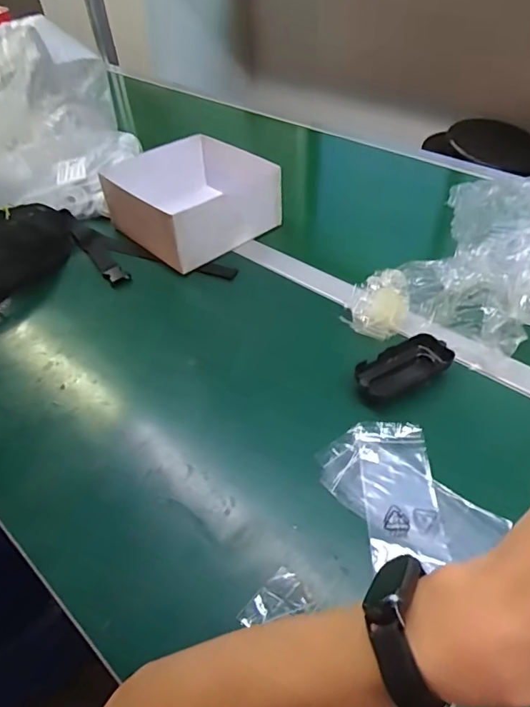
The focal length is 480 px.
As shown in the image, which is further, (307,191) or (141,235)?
(307,191)

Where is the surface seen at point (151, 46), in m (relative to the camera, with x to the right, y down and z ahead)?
(-0.368, -1.001, 1.578)

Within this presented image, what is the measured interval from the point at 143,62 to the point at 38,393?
1.35 meters

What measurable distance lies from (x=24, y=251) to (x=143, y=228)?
0.18 metres

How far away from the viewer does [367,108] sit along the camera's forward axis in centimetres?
210.4

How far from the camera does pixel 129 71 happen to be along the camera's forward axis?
1494 millimetres

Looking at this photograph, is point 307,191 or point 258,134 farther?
point 307,191

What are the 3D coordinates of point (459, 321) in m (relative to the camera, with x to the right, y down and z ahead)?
(0.213, -0.035, 0.519)

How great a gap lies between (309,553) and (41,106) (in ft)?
2.96

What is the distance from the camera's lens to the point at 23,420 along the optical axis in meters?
0.58

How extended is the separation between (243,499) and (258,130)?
182.3cm

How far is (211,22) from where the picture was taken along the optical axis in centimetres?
170.5

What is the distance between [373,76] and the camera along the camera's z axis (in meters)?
2.02

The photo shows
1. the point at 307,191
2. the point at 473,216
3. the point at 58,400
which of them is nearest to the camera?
the point at 58,400

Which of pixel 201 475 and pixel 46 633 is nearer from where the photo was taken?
pixel 201 475

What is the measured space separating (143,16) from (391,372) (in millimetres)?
1592

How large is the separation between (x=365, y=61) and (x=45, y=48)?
1531 mm

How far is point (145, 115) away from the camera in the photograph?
1.59 meters

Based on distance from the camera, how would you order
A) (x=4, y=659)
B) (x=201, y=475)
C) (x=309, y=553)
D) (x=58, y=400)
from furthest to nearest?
(x=4, y=659)
(x=58, y=400)
(x=201, y=475)
(x=309, y=553)

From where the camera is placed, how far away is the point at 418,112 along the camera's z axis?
2045mm

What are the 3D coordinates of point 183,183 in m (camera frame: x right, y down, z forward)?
(-0.140, -0.291, 0.824)

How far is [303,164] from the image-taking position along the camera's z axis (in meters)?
2.12

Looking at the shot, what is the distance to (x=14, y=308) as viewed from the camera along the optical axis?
2.252 feet
